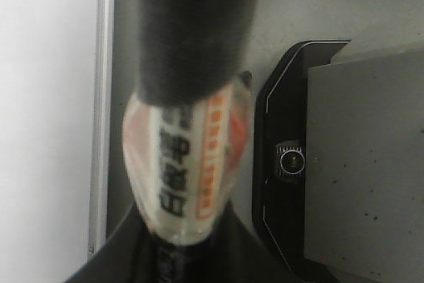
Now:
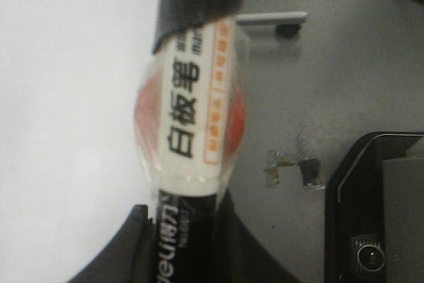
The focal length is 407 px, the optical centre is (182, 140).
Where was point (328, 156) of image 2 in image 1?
[260, 68]
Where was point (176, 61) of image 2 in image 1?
moved
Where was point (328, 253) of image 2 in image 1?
[256, 161]
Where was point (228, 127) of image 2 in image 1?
moved
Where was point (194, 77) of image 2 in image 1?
moved
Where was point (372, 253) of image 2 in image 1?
[293, 157]
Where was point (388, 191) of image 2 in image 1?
[312, 98]
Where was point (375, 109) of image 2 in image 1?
[306, 18]
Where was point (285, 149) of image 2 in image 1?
hidden
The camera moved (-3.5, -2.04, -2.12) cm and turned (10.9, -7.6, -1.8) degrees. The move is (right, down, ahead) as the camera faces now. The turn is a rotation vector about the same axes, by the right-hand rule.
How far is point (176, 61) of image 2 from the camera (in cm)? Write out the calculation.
Match in image 1: it moved, so can't triangulate
Estimated depth ≈ 9.1 cm
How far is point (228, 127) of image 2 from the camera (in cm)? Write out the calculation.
Match in image 1: it moved, so can't triangulate
Estimated depth ≈ 9.7 cm
